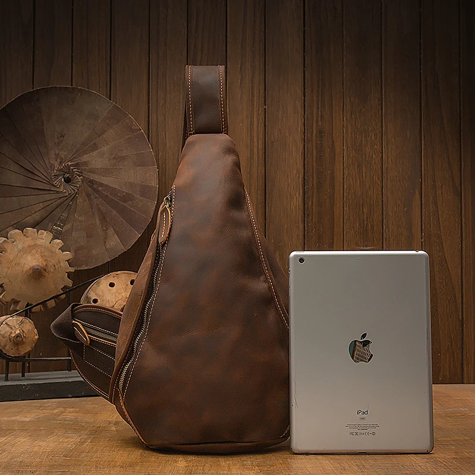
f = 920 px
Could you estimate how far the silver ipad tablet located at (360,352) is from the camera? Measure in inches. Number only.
41.7
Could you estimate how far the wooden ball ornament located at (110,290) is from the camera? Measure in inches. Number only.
60.1
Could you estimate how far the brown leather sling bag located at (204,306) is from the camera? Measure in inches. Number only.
41.6
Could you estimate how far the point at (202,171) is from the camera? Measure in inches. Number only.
44.0
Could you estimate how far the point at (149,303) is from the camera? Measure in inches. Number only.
42.0
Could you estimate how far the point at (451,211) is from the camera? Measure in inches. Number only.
68.6
